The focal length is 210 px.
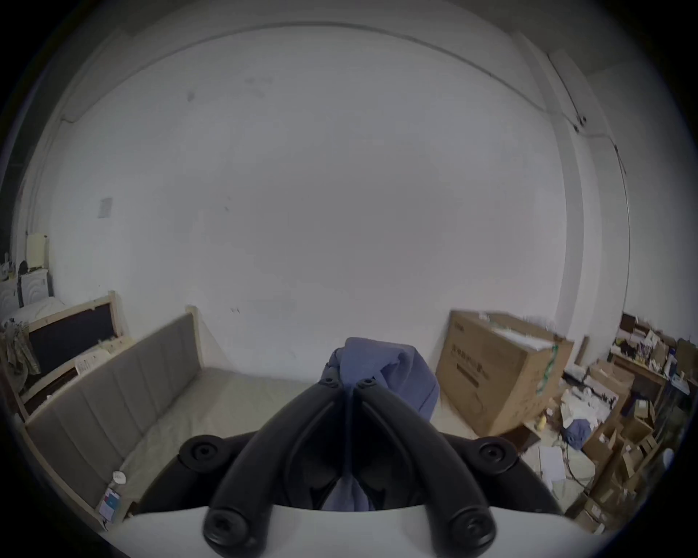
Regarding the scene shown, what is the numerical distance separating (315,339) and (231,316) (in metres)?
0.487

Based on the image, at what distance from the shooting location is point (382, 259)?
41.11 inches

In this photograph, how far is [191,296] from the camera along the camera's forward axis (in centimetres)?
97.1

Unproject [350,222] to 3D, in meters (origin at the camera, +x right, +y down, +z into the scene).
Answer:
(0.005, -0.284, 1.003)

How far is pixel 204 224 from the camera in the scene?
926 mm

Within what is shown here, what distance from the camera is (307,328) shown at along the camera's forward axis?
3.504 feet

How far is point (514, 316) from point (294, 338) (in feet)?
4.782

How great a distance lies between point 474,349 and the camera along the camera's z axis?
0.908 m

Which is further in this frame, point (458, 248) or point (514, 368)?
point (458, 248)

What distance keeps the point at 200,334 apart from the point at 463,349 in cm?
152.9

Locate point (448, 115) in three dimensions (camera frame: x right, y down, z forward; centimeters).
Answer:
(62.9, -105.0, 94.1)

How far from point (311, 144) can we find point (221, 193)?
547mm

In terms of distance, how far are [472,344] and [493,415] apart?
39.3 cm

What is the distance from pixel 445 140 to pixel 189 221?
1559 mm

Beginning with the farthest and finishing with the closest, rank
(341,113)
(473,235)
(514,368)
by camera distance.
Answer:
(473,235)
(341,113)
(514,368)

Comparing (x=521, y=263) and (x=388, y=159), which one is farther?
(x=521, y=263)

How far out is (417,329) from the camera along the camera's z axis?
1.130 meters

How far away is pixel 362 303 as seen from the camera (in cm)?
107.3

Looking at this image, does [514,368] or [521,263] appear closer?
[514,368]

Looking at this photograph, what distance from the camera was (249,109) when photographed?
84.8 cm

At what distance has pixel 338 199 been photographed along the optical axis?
0.979 meters

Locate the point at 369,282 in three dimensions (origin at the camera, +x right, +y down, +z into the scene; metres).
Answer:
(0.106, 0.013, 1.058)

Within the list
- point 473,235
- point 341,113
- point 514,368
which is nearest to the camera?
point 514,368
